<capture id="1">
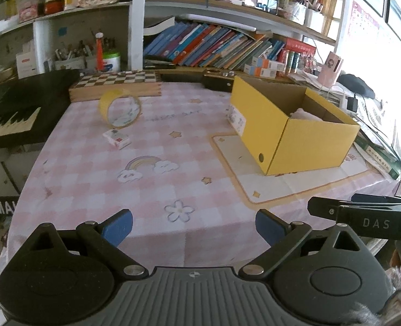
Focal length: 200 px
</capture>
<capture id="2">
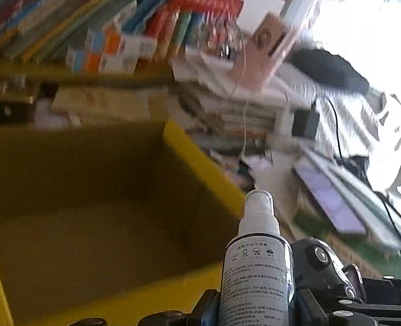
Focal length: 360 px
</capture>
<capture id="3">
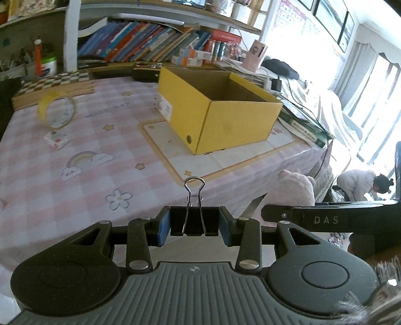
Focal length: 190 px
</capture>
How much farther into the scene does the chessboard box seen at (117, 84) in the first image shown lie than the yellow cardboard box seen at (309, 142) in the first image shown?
Seen from the camera, the chessboard box seen at (117, 84) in the first image shown lies further off than the yellow cardboard box seen at (309, 142) in the first image shown by about 195 millimeters.
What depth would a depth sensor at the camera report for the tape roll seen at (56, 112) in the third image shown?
In camera coordinates, the tape roll seen at (56, 112) in the third image shown has a depth of 381 millimeters.
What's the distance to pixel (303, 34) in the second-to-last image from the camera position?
Seen from the camera, pixel (303, 34) in the second-to-last image lies at a depth of 1394 millimeters.
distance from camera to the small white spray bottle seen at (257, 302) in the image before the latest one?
From the lens, the small white spray bottle seen at (257, 302) in the image before the latest one is about 116 millimeters away.
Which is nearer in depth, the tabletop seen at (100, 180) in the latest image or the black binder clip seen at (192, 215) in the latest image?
Out of the tabletop seen at (100, 180) in the latest image and the black binder clip seen at (192, 215) in the latest image, closest to the camera is the black binder clip.
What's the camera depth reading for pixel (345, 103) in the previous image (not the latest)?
Judging by eye, pixel (345, 103) in the previous image (not the latest) is 1392 millimeters from the camera.
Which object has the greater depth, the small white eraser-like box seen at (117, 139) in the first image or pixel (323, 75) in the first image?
When the small white eraser-like box seen at (117, 139) in the first image and pixel (323, 75) in the first image are compared by camera distance, the farther is pixel (323, 75) in the first image.
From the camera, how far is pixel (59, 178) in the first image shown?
Pixel (59, 178) in the first image shown lies at roughly 286 millimeters from the camera.
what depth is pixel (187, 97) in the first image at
From the lens, pixel (187, 97) in the first image is about 599 millimeters away.
